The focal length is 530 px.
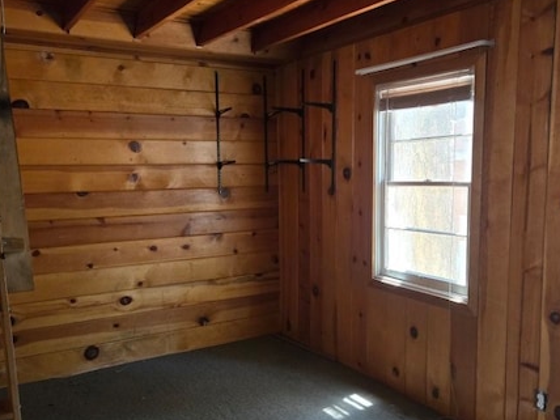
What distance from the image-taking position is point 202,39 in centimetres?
364

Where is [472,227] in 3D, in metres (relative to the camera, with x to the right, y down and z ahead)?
(0.99, 0.09, 2.71)

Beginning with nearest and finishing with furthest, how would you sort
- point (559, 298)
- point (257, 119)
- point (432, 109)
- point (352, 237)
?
point (559, 298) < point (432, 109) < point (352, 237) < point (257, 119)

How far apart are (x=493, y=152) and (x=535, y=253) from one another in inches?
20.9

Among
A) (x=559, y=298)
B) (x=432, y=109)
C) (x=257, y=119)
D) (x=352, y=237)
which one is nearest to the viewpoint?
(x=559, y=298)

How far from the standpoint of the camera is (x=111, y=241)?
376 cm

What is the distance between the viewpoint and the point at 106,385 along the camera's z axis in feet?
11.4

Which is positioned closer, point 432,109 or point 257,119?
point 432,109

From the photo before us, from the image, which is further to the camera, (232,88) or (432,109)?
(232,88)

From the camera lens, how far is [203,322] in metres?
4.15

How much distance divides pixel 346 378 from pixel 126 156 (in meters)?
2.14

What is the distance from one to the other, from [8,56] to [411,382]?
10.4 ft

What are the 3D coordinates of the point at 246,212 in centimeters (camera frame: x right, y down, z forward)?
(-26, 2, 428)

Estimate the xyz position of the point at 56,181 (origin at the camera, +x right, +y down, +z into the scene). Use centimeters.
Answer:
(-146, -18, 356)

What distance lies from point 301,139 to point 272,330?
1618mm

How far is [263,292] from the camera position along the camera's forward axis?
4.41 m

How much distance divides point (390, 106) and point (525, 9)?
0.94m

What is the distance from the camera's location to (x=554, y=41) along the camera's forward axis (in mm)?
2316

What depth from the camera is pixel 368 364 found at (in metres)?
3.48

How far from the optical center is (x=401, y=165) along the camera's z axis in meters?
3.21

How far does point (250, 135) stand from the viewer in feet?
13.9

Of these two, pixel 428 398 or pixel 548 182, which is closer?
pixel 548 182

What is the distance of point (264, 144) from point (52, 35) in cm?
167
